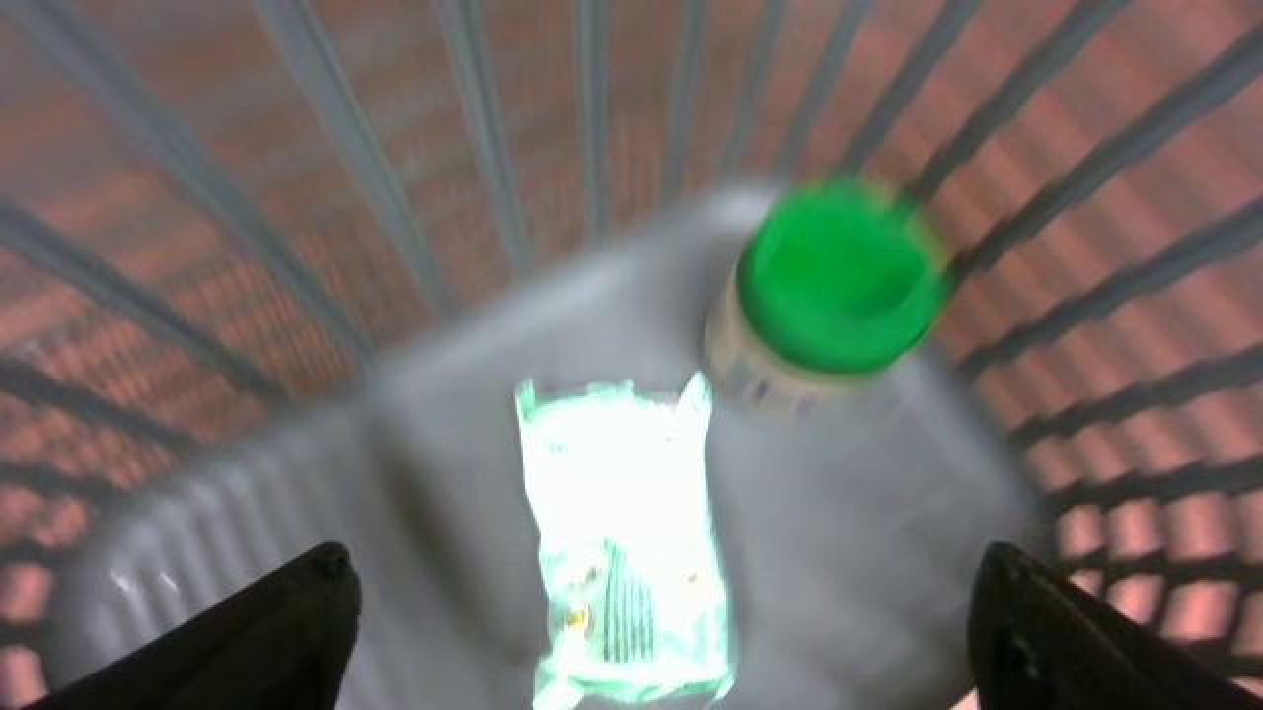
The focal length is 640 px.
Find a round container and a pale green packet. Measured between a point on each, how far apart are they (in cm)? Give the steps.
Round container: at (831, 302), depth ~ 21.0 cm
Pale green packet: at (612, 442), depth ~ 26.6 cm
Difference in the image plane ~ 9.1 cm
Depth difference = 26.6 - 21.0 = 5.6 cm
Total distance = sqrt(difference in the image plane**2 + depth difference**2) = sqrt(9.1**2 + 5.6**2) = 10.7 cm
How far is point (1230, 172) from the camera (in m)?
0.16
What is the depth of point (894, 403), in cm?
28.2
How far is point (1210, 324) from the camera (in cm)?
18.4
